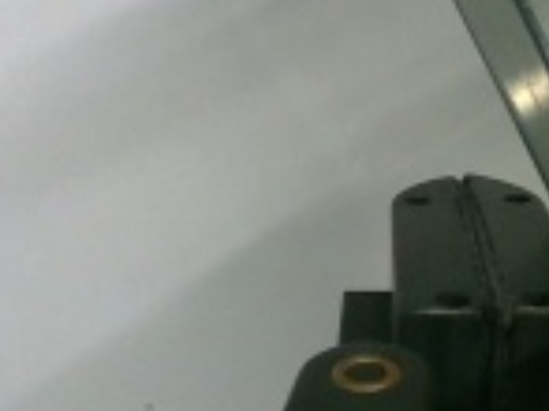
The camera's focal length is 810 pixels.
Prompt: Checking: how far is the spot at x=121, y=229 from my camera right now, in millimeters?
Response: 128

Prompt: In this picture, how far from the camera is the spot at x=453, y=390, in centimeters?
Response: 8.3

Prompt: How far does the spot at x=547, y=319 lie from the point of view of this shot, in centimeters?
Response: 8.0

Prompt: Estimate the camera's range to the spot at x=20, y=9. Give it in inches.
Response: 5.6

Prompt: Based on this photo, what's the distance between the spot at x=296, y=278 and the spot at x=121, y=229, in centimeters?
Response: 2.7

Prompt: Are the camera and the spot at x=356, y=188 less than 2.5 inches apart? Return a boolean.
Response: False

